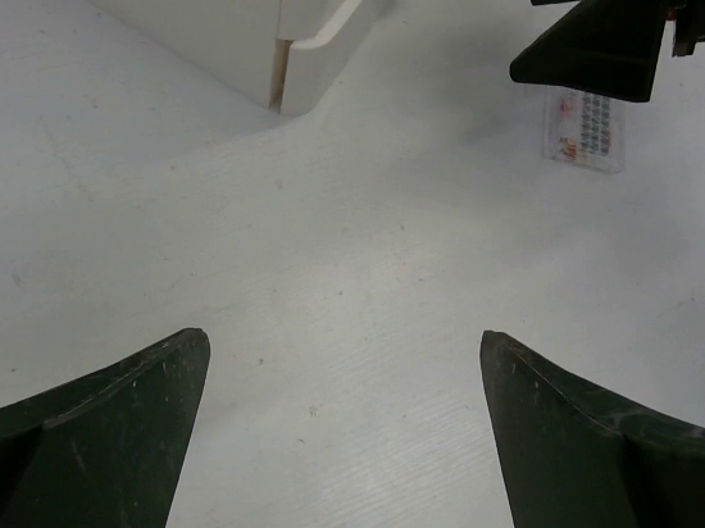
the surface at (258, 330) depth from viewpoint (m): 0.318
depth separation the surface at (21, 381) to the surface at (594, 305) (m): 0.090
the surface at (381, 0) distance from lens (m): 0.362
Euclidean the surface at (258, 330)–the surface at (21, 381) (m): 0.136
the surface at (651, 346) camera range (m): 0.376
the surface at (18, 524) distance from lens (m): 0.069
d(the surface at (651, 346), the surface at (594, 305)) (m): 0.057
